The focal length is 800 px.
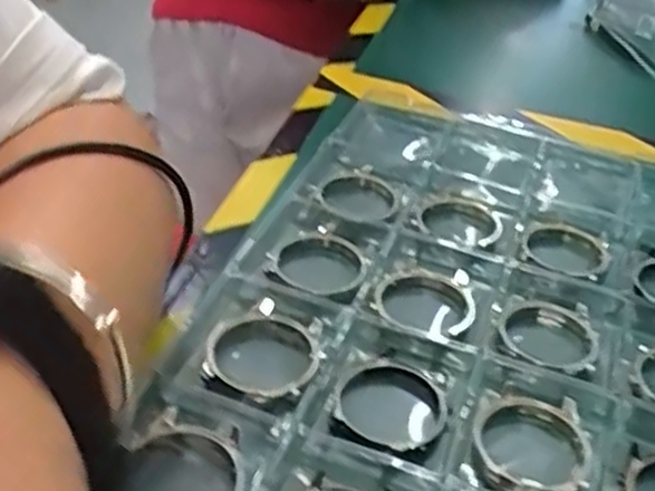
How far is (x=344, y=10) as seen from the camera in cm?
79.1

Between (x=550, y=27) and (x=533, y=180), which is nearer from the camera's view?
(x=533, y=180)

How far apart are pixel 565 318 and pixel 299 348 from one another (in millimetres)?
130

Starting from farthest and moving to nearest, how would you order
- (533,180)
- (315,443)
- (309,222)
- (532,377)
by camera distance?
(533,180) → (309,222) → (532,377) → (315,443)

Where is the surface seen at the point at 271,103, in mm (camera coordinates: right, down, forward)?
(-60, -154, 867)

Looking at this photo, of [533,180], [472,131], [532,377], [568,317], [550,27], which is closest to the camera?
[532,377]

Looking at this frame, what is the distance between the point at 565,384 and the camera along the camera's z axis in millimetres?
332

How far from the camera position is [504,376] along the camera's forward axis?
34.3cm

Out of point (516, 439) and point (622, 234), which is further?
point (622, 234)

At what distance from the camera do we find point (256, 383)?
0.324 m

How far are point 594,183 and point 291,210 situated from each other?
20.3 cm

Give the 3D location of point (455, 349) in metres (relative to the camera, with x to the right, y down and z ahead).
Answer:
(0.057, 0.046, 0.352)

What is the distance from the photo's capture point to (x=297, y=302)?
14.10 inches

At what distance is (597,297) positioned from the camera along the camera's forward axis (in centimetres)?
39.1

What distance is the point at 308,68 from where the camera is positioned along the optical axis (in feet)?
2.834

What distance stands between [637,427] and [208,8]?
2.323ft

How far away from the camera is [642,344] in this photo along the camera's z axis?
37.0 cm

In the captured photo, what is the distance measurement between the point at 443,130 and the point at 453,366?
219 mm

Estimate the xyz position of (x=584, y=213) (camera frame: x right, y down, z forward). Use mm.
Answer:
(145, -18, 447)

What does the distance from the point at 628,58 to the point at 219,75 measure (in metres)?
0.427

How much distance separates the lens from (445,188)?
46.4 centimetres

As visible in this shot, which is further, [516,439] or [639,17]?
[639,17]

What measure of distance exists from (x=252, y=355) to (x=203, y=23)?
0.606m
